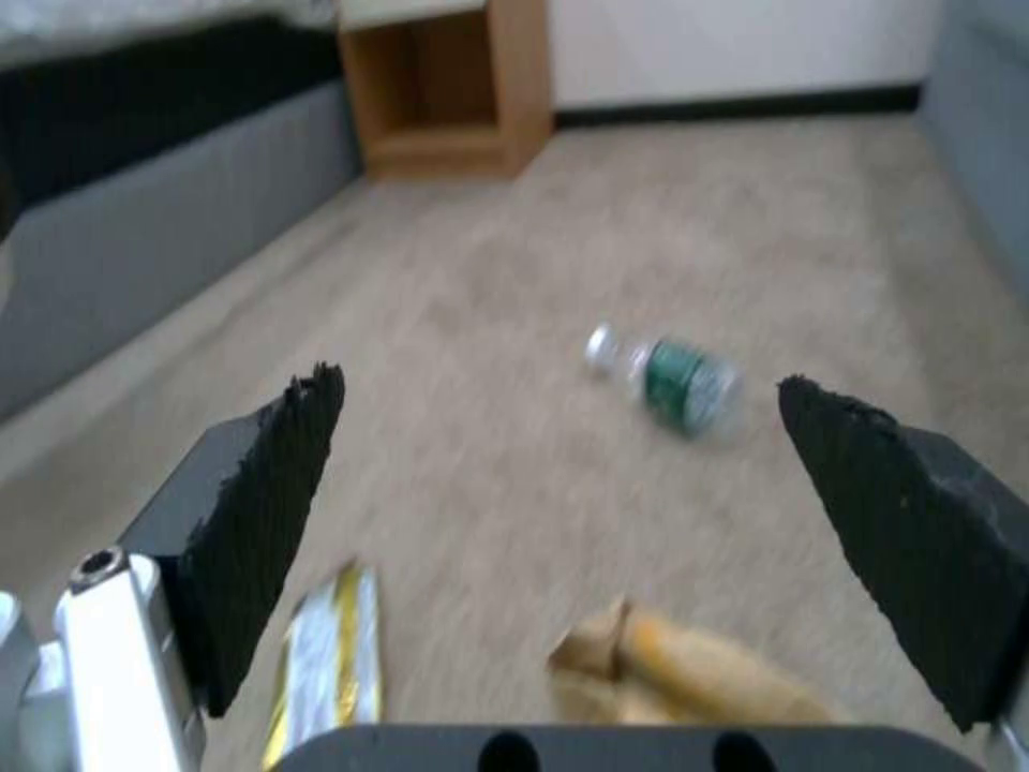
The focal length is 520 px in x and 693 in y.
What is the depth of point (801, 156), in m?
1.040
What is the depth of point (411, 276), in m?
0.901
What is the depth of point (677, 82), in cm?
127.2
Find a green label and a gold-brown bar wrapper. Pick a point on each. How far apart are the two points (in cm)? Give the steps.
Green label: pixel (673, 362), depth ~ 51.3 cm
Gold-brown bar wrapper: pixel (330, 671), depth ~ 36.9 cm
Gap in the image plane ~ 33.2 cm
Depth gap = 51.3 - 36.9 = 14.4 cm
Total distance = sqrt(gap in the image plane**2 + depth gap**2) = sqrt(33.2**2 + 14.4**2) = 36.2 cm
